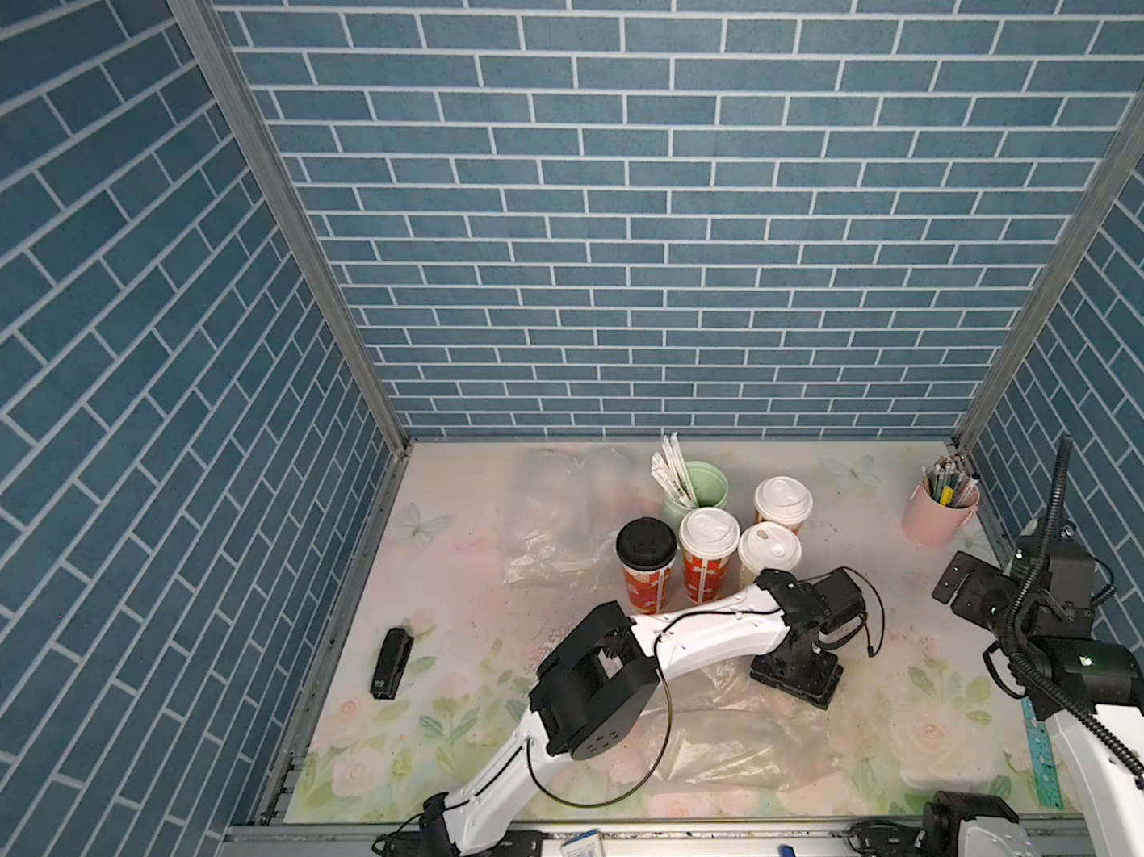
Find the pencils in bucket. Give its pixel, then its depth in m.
(953, 482), 0.965 m
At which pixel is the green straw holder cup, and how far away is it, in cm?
(709, 481), 100.5 cm
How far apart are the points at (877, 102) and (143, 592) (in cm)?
107.0
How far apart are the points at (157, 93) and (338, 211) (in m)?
0.245
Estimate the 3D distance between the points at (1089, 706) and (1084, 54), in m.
0.807
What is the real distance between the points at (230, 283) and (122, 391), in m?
0.237
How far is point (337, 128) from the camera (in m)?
0.821
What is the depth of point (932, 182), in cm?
87.3
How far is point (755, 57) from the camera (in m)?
0.751
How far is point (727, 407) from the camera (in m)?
1.216
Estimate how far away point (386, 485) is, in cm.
121.9
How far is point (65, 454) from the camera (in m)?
0.563
